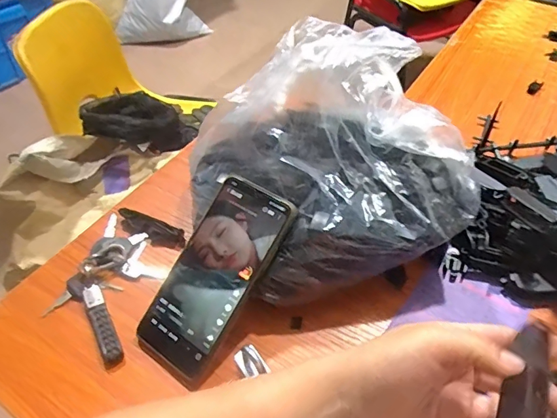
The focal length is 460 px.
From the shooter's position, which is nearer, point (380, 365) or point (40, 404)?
point (380, 365)

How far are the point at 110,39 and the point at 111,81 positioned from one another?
0.120 m

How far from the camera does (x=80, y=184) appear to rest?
0.877m

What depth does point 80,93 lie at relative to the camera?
3.717 feet

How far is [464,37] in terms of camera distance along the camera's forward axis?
77.3cm

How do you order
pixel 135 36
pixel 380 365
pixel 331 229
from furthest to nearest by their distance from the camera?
pixel 135 36 > pixel 331 229 > pixel 380 365

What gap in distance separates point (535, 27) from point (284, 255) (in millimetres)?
681

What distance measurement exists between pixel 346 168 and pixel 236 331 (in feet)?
0.557

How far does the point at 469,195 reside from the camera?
0.391 metres

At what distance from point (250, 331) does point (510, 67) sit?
1.894 feet

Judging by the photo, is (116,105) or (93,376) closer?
(93,376)

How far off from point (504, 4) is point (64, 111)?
38.33 inches

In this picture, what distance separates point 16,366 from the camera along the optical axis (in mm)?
407

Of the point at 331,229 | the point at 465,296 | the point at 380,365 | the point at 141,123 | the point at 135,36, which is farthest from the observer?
the point at 135,36

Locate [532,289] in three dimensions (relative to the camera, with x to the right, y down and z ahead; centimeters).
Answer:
(22.5, 7.1, 40.4)

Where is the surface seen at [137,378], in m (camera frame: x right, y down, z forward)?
(-0.119, 0.143, 0.385)

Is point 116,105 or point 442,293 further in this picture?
point 116,105

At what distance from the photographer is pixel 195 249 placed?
0.410 metres

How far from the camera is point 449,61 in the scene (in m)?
0.717

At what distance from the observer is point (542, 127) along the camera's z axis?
0.588 meters

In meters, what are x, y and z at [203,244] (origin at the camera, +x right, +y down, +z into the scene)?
(-0.067, 0.032, 0.407)

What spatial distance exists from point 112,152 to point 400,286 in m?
0.692

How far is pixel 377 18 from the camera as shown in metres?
1.592
